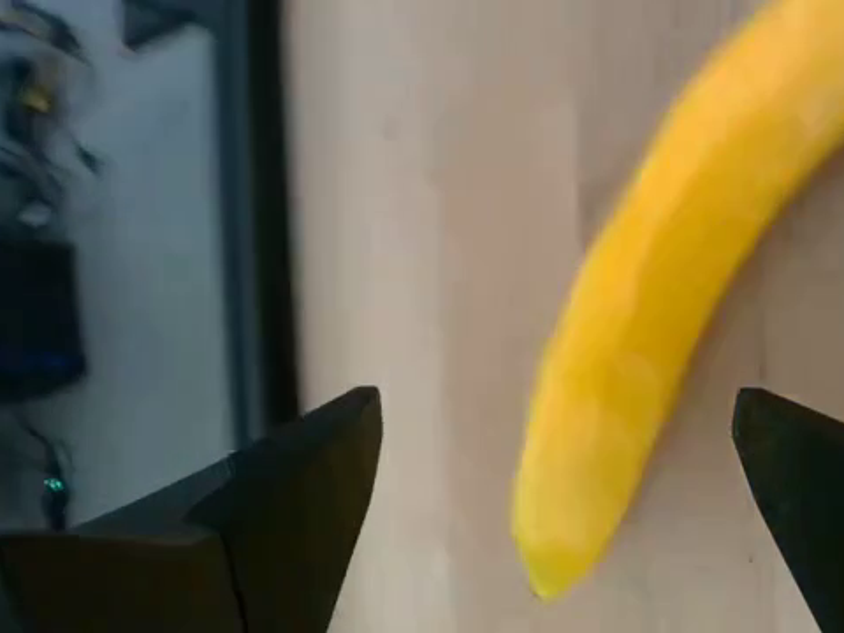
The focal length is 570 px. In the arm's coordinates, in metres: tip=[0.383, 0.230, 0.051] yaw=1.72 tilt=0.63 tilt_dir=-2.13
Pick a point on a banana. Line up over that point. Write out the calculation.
Banana: at (827, 62)
Where the gripper would land: (590, 412)
Offset right in the image ≈ 0.048 m
Offset up in the image ≈ 0.066 m
Image right, in the arm's axes = (cos(yaw), sin(yaw)) = (cos(1.72), sin(1.72)) = (-0.149, 0.989)
Image up, in the arm's axes = (-sin(yaw), cos(yaw)) = (-0.989, -0.149)
Move = offset right × image right + offset up × image up = 0.048 × (-0.149, 0.989) + 0.066 × (-0.989, -0.149) = (-0.072, 0.038) m
Target = tip + move = (0.383, 0.230) + (-0.072, 0.038) = (0.311, 0.268) m
Length of the move = √((-0.072)² + 0.038²) = 0.081 m
Lined up before the move (within 0.02 m)? 0.081 ≥ 0.02, so no
